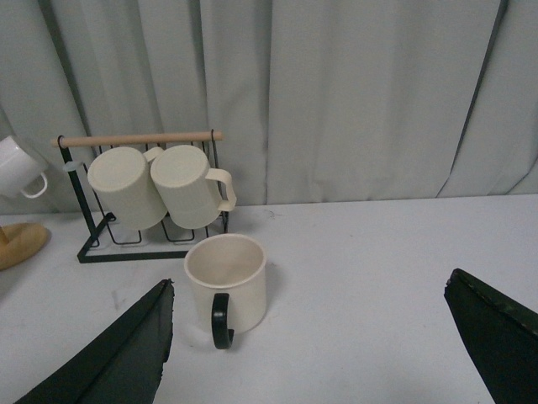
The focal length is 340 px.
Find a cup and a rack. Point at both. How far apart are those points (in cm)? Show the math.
Cup: at (224, 265), depth ≈ 44.7 cm
Rack: at (208, 139), depth ≈ 47.8 cm
Offset in the image plane ≈ 17.7 cm
Depth offset = 47.8 - 44.7 = 3.1 cm
Distance = √(offset in the image plane² + depth offset²) = √(17.7² + 3.1²) = 18.0 cm
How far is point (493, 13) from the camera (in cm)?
44.5
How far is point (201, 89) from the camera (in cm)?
49.4
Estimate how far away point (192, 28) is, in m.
0.45
